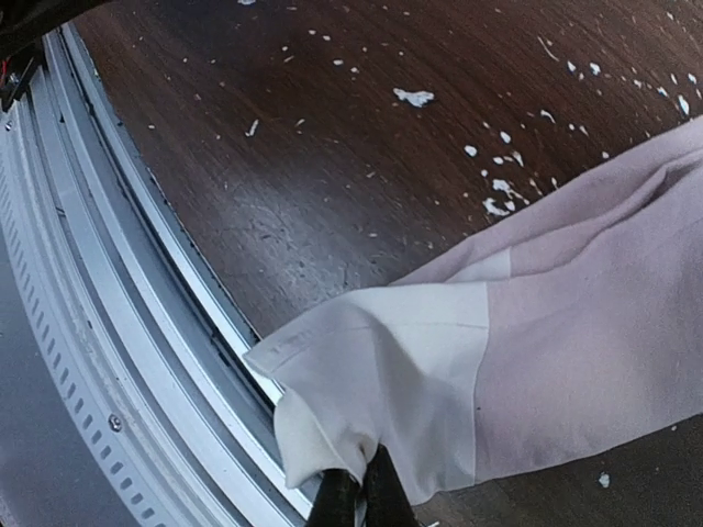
distance from camera to the spot at pixel (639, 363)? A rough figure will do. Don't use digits.
ten centimetres
Is the spot at pixel (100, 142) nearer to the camera than the spot at pixel (348, 271), or the other way round?
the spot at pixel (348, 271)
I want to know how far the spot at pixel (225, 175) is from the camera. A rough figure will do. Don't use digits.
fifteen centimetres
From this vantage point, how far off is the spot at pixel (120, 312)? A rough figure will do. Don't use digits.
sixteen centimetres
Which one is farther, camera-wise: the spot at pixel (364, 147) or the spot at pixel (146, 87)?
the spot at pixel (146, 87)
Give an estimate of the distance between the spot at pixel (348, 271) and the spot at pixel (364, 147). A rough figure will do. Don't use digits.
four centimetres
